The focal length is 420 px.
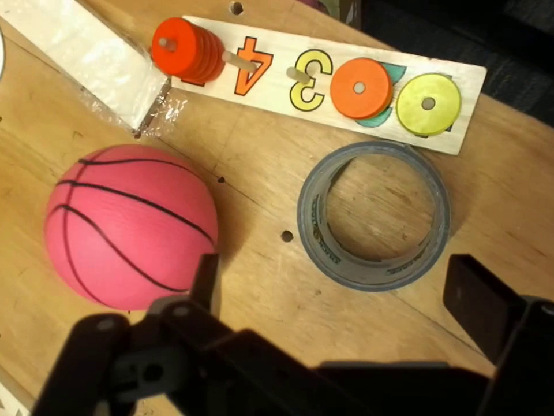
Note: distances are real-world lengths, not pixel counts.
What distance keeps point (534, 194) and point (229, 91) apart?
8.31 inches

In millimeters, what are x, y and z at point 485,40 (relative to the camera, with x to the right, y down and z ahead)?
(468, -377, 983)

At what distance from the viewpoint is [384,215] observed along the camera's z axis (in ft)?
0.99

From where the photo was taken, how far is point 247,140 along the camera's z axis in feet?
1.08

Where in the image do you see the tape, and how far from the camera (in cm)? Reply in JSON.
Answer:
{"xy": [316, 222], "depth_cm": 29.1}

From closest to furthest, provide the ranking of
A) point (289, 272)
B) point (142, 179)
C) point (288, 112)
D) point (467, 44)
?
point (142, 179) < point (288, 112) < point (289, 272) < point (467, 44)

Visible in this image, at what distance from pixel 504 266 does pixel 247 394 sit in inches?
9.80

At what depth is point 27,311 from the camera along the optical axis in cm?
44.8

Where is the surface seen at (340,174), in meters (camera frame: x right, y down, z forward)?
(0.046, -0.024, 0.308)

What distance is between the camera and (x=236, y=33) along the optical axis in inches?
11.82

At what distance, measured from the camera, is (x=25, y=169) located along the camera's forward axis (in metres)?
0.42

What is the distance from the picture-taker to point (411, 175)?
29.2cm

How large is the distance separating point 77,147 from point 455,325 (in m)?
0.35

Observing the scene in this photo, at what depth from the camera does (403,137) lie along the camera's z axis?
27.7 centimetres

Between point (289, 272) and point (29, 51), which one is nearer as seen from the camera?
point (289, 272)

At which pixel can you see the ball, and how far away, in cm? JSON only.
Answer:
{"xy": [132, 227], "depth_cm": 25.4}

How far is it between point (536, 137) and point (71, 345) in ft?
0.90

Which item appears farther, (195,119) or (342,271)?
(195,119)

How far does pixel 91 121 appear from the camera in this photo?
0.38 meters
